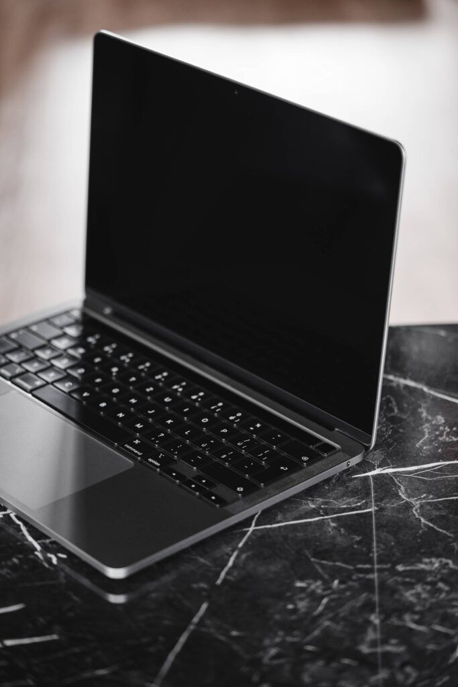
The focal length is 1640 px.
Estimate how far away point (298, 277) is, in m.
1.133
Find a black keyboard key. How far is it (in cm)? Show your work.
Pixel: (82, 414)
Opposite edges: (37, 390), (125, 439)
Size in the image = sqrt((125 - 37)^2 + (439 - 390)^2) = 101 px
Real size ≈ 7.1 cm
Distance = focal length * real size / size in the image = 1640 * 7.1 / 101 = 115.3 cm
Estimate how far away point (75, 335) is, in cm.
125.3
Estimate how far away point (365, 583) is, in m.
1.010
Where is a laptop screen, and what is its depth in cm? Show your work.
Pixel: (243, 226)
Opposite edges: (94, 41), (377, 380)
Size in the image = sqrt((377 - 94)^2 + (380 - 41)^2) = 442 px
Real size ≈ 31.4 cm
Distance = focal length * real size / size in the image = 1640 * 31.4 / 442 = 116.5 cm
